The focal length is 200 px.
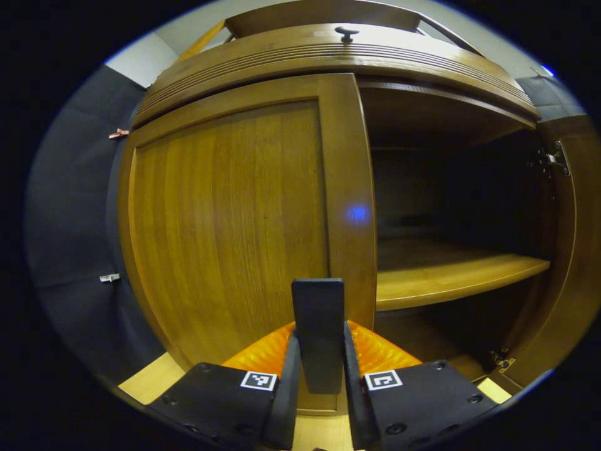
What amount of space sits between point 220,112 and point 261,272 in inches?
6.53

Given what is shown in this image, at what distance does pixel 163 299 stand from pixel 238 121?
0.229 m

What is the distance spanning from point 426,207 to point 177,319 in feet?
1.884

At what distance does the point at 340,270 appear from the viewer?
0.464 feet

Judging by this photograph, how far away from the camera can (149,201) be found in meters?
0.170

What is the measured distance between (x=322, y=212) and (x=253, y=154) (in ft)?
0.249

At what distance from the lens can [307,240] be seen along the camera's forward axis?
146mm

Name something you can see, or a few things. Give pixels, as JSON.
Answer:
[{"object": "black cloth wall", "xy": [76, 219]}, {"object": "double-door shoe cabinet", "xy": [327, 56]}]

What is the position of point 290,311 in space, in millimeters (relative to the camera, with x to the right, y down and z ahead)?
(-10, 81, 154)

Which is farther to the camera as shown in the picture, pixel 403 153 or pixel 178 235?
pixel 403 153

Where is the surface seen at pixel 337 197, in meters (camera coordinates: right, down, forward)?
(0.026, -0.022, 0.138)

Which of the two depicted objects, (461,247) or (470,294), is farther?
(461,247)

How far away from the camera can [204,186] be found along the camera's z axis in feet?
0.517

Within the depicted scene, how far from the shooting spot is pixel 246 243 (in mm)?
155

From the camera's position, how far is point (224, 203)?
155 millimetres

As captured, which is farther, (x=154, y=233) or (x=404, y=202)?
(x=404, y=202)

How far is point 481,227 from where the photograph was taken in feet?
0.912

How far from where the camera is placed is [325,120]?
0.440 feet
